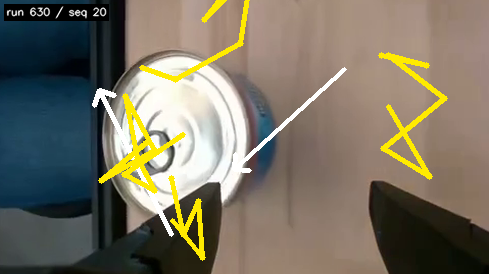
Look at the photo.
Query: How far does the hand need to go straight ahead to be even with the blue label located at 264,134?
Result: 60 mm
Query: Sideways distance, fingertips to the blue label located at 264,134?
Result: 11 mm to the left
